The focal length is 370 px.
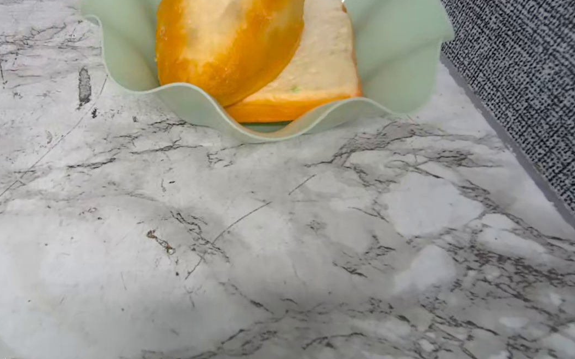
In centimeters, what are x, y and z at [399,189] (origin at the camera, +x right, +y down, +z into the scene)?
(6.1, 0.6, 24.4)

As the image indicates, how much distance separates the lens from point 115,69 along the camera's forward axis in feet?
0.579

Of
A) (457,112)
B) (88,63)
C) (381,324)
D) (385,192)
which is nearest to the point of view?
(381,324)

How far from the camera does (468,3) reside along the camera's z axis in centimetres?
40.5

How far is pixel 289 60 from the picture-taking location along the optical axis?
0.222 m

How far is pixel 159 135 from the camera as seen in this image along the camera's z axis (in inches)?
9.09

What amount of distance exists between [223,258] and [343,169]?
9.7 cm

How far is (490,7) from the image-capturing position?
38.5 centimetres

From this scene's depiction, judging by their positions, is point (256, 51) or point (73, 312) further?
point (256, 51)

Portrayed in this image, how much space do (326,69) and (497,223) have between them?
124 millimetres

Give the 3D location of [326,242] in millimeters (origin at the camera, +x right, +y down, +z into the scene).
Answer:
(18, 31, 210)

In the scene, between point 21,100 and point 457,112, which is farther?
point 457,112

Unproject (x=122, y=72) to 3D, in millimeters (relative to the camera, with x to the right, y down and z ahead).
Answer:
(-87, -53, 180)

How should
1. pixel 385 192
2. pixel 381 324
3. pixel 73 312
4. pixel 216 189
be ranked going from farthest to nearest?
pixel 385 192 > pixel 216 189 > pixel 381 324 > pixel 73 312

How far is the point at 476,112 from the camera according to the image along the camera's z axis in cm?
30.8

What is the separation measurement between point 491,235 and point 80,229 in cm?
22.4

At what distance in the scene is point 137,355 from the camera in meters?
0.150

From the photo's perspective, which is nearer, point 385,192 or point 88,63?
point 385,192

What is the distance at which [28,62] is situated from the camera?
253 mm

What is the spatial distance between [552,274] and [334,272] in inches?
4.34

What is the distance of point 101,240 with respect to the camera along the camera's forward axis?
177mm

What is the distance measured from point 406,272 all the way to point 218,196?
0.103m

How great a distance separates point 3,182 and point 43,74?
104 mm
